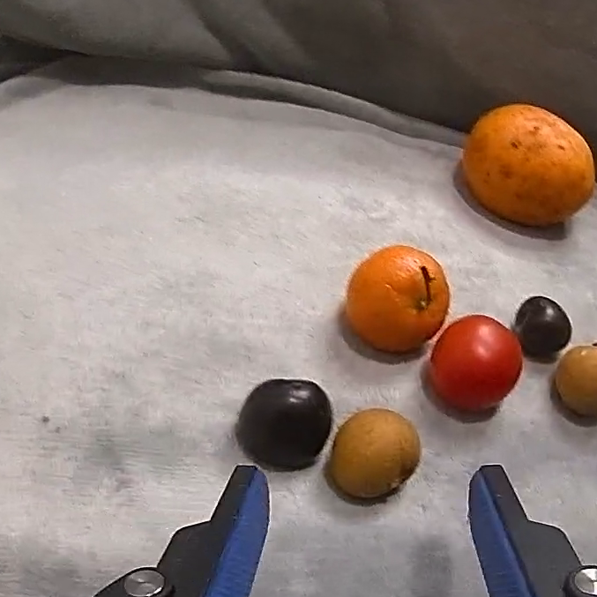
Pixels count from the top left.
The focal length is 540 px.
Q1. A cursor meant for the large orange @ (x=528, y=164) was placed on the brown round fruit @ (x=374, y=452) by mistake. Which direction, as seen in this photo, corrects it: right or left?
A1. right

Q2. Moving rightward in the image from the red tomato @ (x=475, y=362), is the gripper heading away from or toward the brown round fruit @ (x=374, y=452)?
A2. away from

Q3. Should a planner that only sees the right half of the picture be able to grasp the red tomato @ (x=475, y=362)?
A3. yes

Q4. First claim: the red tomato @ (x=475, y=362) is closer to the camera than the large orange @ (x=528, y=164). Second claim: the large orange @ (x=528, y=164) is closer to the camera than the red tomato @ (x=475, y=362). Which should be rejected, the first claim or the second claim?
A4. the second claim

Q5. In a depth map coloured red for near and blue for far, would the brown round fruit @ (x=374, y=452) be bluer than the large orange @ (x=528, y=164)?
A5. no

